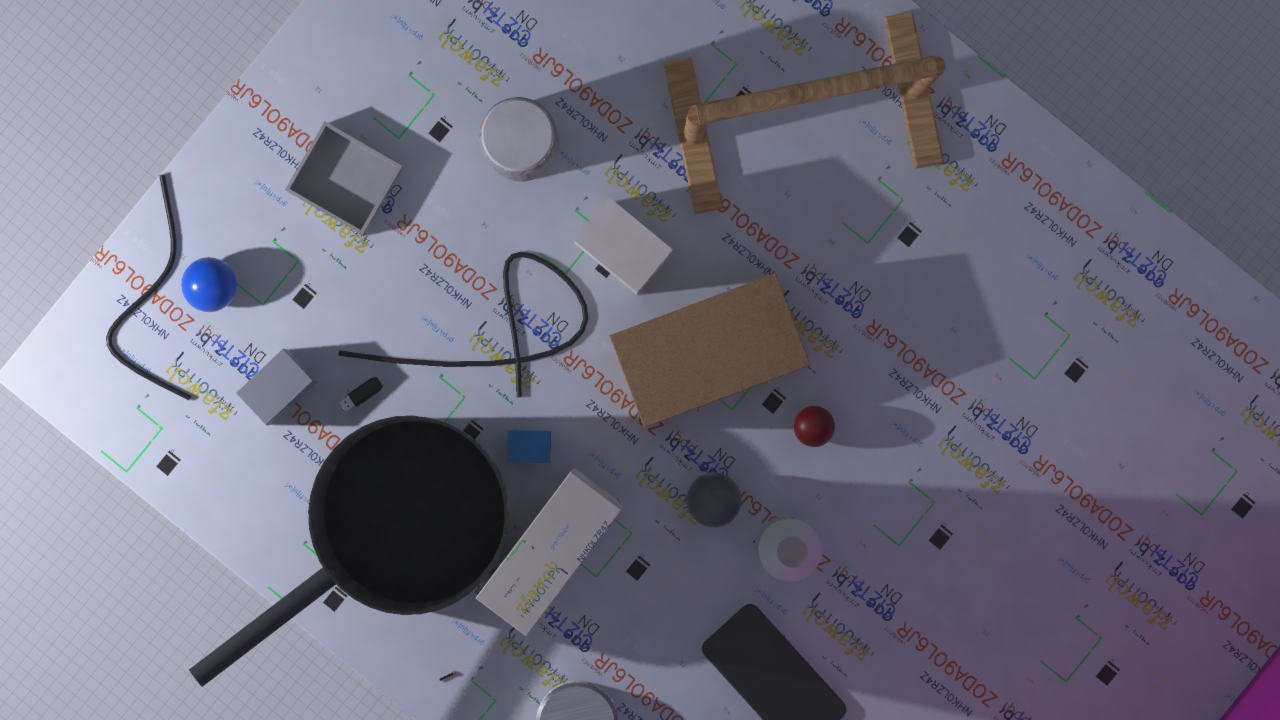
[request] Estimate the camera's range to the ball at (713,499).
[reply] 3.58 m.
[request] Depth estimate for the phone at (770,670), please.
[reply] 3.62 m.
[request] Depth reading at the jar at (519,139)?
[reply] 3.51 m.
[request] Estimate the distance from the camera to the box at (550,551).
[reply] 3.41 m.
